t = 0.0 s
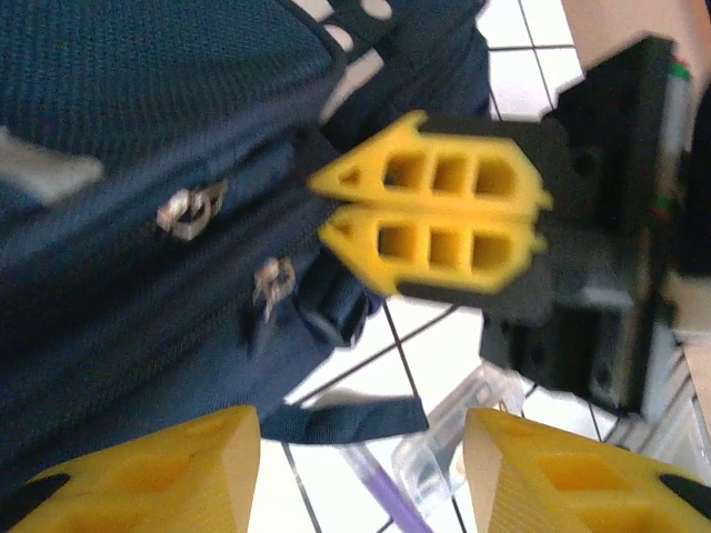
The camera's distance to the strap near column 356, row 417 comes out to 26.9 centimetres.
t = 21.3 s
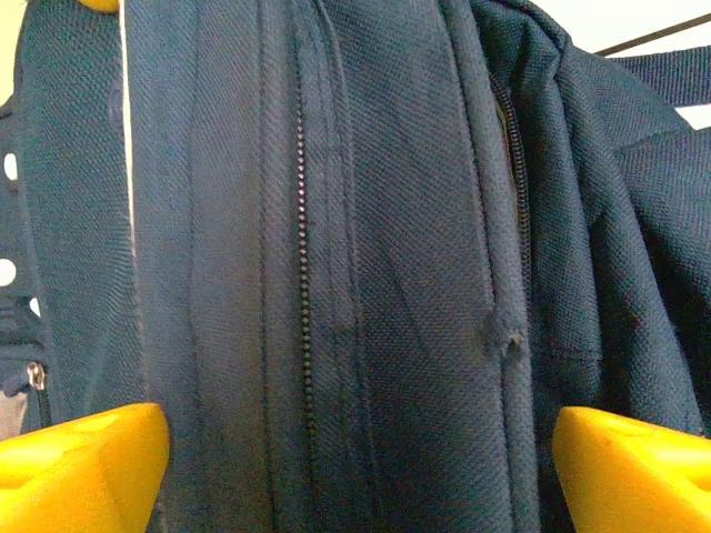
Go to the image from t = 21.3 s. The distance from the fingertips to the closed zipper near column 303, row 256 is 3.9 centimetres.
